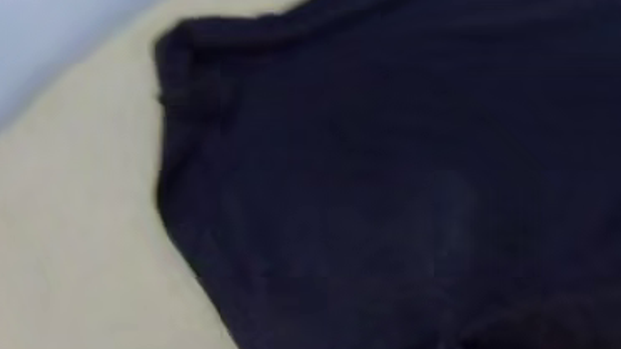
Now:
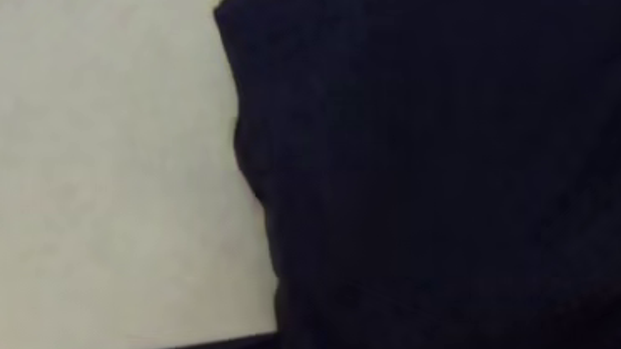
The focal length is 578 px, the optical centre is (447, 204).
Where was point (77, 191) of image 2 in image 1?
[69, 213]
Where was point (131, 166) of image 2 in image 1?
[92, 195]
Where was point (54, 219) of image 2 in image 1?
[59, 228]
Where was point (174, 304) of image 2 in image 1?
[118, 242]
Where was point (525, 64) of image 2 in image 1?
[233, 118]
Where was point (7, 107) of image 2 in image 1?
[22, 188]
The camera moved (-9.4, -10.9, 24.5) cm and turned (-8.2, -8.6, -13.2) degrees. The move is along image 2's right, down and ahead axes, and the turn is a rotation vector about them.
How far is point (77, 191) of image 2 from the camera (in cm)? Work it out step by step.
In image 1: (69, 213)
Lens distortion: too large to triangulate
Estimated depth ≈ 17.9 cm
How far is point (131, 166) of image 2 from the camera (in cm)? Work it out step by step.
In image 1: (92, 195)
Lens distortion: too large to triangulate
Estimated depth ≈ 17.9 cm
